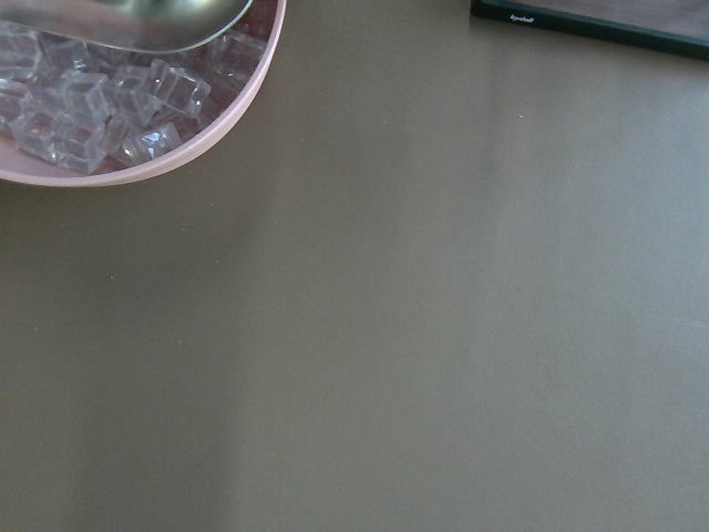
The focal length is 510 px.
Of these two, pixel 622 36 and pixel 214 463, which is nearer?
pixel 214 463

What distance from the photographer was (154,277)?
0.32 m

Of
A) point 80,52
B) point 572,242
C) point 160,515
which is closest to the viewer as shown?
point 80,52

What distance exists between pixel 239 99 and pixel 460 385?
0.728 ft

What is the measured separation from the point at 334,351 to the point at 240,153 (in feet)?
0.47

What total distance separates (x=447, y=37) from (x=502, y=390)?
0.24m

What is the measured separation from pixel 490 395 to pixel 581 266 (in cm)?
10.7

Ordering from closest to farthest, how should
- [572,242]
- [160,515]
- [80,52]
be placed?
[80,52] → [160,515] → [572,242]

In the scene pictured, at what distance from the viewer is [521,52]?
35.3 cm

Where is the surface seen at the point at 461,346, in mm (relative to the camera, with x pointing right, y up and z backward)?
(70, -54, -339)

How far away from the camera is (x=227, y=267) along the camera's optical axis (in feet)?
1.07

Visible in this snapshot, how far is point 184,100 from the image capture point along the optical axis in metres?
0.28

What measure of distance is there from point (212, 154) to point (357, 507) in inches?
9.62

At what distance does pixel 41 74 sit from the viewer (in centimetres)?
27.4

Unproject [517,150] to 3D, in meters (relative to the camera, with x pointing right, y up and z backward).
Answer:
(0.110, 0.078, -0.349)

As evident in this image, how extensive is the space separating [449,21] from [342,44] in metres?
0.07

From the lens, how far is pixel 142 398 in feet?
1.04

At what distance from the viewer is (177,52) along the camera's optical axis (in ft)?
0.89

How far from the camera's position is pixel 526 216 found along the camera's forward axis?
347 millimetres

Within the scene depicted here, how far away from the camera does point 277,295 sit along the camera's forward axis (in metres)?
0.33

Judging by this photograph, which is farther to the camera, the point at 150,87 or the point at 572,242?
the point at 572,242

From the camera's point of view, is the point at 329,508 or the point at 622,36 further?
the point at 622,36

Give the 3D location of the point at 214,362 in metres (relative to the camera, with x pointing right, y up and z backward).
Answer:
(-0.089, -0.062, -0.323)
